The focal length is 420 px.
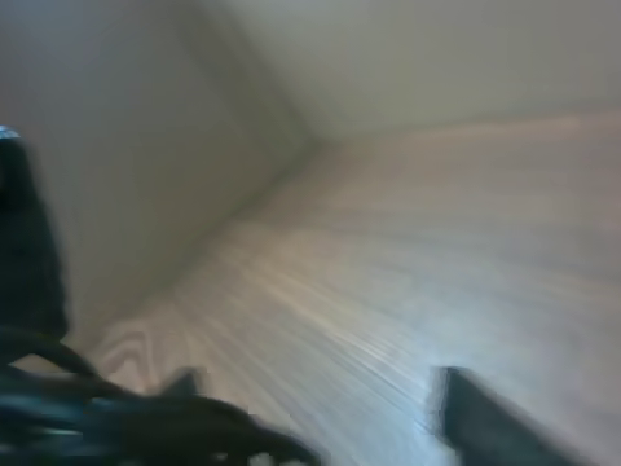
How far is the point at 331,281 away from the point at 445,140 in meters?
0.29

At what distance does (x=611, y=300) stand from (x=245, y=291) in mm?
473

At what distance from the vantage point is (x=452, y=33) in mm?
545

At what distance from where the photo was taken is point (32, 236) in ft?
0.44

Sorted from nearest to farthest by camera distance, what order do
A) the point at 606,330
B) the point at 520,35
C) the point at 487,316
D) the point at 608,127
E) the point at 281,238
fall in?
the point at 606,330 → the point at 487,316 → the point at 608,127 → the point at 520,35 → the point at 281,238

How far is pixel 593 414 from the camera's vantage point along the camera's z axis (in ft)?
0.80

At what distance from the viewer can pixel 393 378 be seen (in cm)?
35.3

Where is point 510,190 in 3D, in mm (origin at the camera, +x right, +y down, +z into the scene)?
(218, -46, 447)

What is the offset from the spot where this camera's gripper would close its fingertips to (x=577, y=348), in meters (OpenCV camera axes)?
(0.179, 0.045, 0.183)

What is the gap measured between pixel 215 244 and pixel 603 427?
758mm

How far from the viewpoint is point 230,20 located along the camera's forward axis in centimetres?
90.5

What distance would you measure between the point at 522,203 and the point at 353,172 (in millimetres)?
358

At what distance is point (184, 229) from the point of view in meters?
0.92

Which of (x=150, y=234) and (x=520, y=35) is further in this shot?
(x=150, y=234)

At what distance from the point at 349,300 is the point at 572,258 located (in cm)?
22.5

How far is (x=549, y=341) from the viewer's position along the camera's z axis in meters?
0.29

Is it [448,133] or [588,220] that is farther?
[448,133]

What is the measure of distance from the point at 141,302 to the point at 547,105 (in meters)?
0.81

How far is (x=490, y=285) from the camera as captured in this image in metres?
0.36

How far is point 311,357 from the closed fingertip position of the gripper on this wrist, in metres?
0.35

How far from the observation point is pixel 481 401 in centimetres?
7.3

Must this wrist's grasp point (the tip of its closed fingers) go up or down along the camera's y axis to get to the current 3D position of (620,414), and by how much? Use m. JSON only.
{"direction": "down", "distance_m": 0.071}

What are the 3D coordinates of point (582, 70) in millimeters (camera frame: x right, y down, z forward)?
(306, -183, 455)

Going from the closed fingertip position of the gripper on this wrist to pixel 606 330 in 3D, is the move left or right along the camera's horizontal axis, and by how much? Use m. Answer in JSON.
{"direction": "right", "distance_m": 0.198}

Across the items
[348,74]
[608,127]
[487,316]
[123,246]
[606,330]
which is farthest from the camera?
[123,246]

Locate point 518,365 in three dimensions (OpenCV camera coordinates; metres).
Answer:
(0.150, 0.095, 0.295)

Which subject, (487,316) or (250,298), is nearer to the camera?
(487,316)
